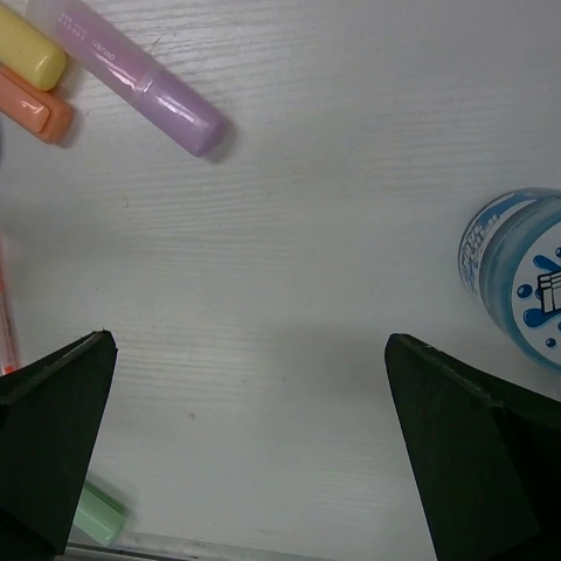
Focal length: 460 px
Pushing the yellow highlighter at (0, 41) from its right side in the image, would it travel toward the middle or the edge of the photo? the edge
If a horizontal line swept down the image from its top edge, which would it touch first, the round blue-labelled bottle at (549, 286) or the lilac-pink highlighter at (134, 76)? the lilac-pink highlighter
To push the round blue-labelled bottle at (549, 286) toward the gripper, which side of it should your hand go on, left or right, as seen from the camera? right
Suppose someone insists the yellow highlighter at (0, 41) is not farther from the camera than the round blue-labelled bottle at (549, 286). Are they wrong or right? wrong
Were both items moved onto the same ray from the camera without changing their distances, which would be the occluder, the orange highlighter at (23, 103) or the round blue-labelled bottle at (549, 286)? the round blue-labelled bottle
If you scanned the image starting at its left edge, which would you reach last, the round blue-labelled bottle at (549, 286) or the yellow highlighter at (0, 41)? the round blue-labelled bottle
